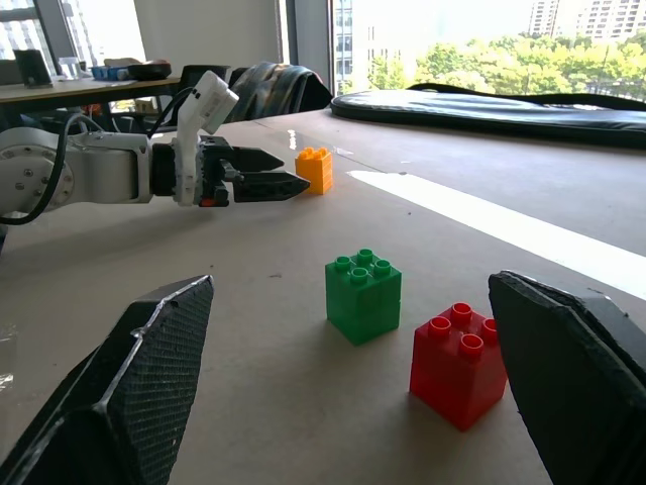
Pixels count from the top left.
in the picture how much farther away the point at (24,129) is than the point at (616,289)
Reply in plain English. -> Around 0.066 m, I think.
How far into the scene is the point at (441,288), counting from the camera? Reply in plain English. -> It's roughly 0.263 m from the lens.
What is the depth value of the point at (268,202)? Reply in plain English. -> That's 0.407 m.
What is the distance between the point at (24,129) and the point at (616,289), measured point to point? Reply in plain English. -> Looks like 0.440 m.
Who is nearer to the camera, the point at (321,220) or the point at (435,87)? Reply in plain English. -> The point at (321,220), it seems.
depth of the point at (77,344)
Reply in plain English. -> Close to 0.232 m.
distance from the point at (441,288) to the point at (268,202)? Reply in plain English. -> Around 0.207 m.
